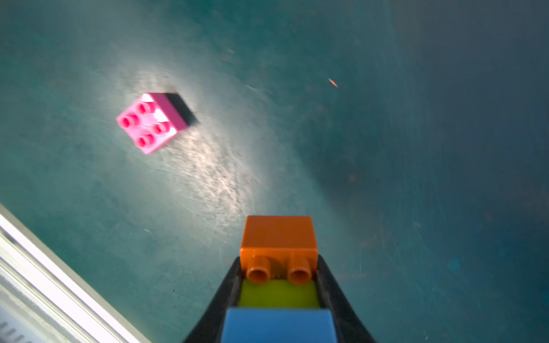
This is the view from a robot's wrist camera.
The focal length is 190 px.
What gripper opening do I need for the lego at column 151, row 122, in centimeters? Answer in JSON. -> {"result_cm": 3.7}
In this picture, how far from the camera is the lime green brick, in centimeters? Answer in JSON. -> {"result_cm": 7.5}
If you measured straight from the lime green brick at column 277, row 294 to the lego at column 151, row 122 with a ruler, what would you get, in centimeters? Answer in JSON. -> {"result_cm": 13.6}
